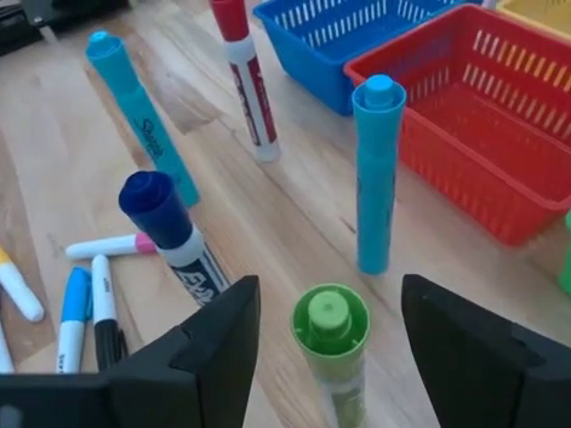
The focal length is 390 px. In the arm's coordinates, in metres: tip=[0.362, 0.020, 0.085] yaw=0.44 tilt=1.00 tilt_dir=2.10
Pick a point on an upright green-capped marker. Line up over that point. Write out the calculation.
Upright green-capped marker: pixel (330, 346)
Going straight down, the gripper lands at: (341, 382)
Gap right in the image ≈ -0.001 m
Gap up in the image ≈ -0.021 m, ignoring height (the point only appears above the landing spot because of the viewpoint)
Image right, in the arm's axes = (cos(yaw), sin(yaw)) = (cos(0.44), sin(0.44)) = (0.905, 0.426)
Image up, in the arm's axes = (-sin(yaw), cos(yaw)) = (-0.426, 0.905)
Move = gap right × image right + gap up × image up = -0.001 × (0.905, 0.426) + (-0.021) × (-0.426, 0.905) = (0.008, -0.019) m
Goal = tip + move = (0.362, 0.020) + (0.008, -0.019) = (0.370, 0.001) m
Distance to move = √(0.008² + (-0.019)²) = 0.021 m
Lined up already (within 0.02 m)? 0.021 ≥ 0.02, so no
